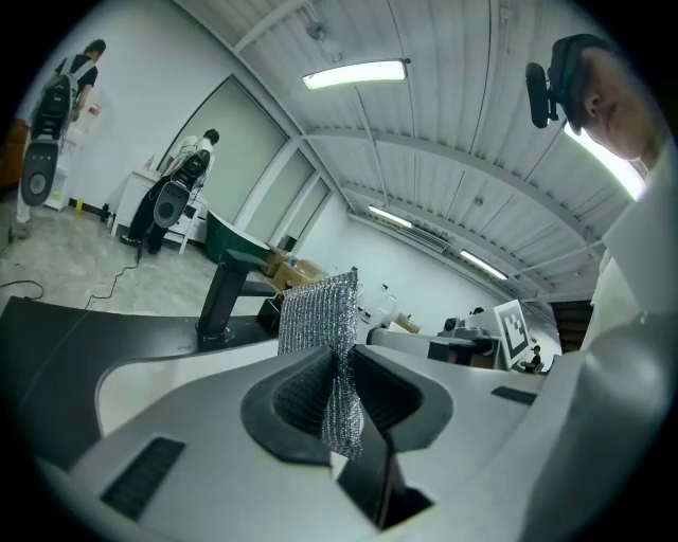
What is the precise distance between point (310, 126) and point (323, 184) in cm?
151.7

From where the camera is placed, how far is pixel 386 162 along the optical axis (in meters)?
2.35

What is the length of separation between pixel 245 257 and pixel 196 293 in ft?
5.22

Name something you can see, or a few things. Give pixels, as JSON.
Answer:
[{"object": "silver mesh scrubber", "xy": [317, 312]}]

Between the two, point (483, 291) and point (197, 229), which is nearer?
point (197, 229)

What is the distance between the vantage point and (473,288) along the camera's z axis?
11.555 feet

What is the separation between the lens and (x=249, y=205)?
249.2 cm

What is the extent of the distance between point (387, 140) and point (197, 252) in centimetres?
308.3

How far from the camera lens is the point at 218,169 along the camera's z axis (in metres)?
1.87

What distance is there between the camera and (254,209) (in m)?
2.61

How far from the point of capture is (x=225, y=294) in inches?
9.53

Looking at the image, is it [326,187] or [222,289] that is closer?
[222,289]

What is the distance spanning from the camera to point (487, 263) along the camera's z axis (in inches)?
100.34

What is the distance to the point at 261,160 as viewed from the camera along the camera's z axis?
7.611ft

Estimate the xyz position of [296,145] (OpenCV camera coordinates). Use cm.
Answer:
(-82.9, -239.2, 254.8)

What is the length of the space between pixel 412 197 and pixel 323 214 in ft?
7.23

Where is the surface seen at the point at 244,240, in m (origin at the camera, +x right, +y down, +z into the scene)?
(-1.402, -0.438, 2.135)

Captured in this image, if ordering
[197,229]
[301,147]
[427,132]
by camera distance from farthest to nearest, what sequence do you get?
1. [301,147]
2. [197,229]
3. [427,132]
